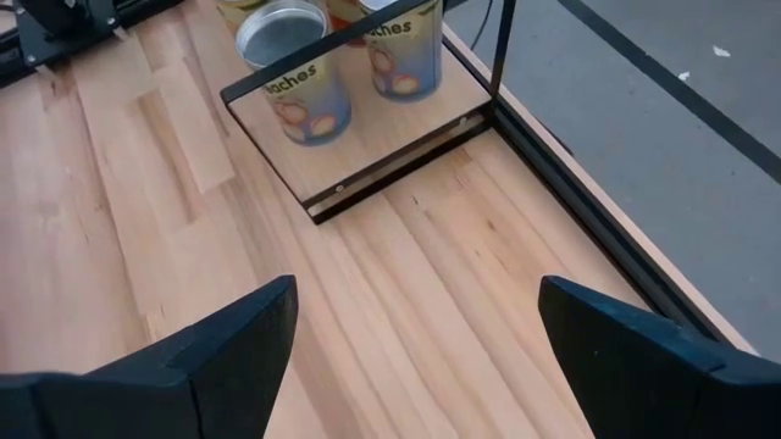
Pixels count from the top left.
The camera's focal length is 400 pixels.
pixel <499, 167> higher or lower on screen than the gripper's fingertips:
higher
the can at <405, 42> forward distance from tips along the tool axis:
24.3 cm
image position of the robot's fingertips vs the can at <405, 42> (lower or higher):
lower
